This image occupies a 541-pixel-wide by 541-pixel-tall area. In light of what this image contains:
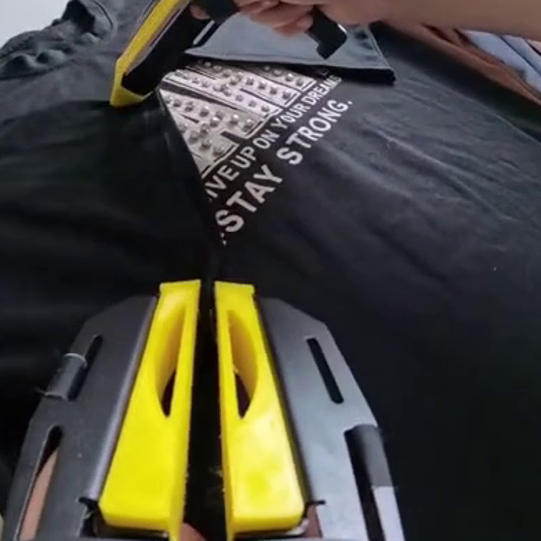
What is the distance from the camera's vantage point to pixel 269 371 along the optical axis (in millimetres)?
89

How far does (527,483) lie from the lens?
170 mm

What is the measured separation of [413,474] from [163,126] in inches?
10.77

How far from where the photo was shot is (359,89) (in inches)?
13.99

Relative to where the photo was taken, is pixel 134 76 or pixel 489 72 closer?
pixel 134 76

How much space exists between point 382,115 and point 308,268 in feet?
0.639

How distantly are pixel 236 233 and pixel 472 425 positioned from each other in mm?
171

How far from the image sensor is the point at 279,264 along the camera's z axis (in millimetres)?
221

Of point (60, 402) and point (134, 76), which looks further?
point (134, 76)

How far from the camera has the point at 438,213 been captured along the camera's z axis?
265 millimetres

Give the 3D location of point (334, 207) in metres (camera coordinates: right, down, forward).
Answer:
(0.043, -0.041, 0.253)

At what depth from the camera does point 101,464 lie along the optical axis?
62 millimetres

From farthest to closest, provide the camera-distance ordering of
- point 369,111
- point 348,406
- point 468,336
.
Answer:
point 369,111, point 468,336, point 348,406

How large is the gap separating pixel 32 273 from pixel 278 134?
7.96 inches

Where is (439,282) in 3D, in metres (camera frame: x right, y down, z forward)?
(0.106, 0.007, 0.232)

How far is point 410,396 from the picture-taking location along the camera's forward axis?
0.190 m

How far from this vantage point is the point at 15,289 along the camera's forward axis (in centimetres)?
18.0

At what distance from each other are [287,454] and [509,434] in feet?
0.596

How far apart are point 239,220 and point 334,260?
0.062 m

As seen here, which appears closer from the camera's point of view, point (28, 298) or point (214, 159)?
point (28, 298)

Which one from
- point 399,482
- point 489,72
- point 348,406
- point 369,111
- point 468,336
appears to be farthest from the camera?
point 489,72

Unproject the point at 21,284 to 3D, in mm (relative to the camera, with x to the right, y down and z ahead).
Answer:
(-135, 8, 183)

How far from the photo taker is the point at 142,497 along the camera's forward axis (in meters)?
0.059
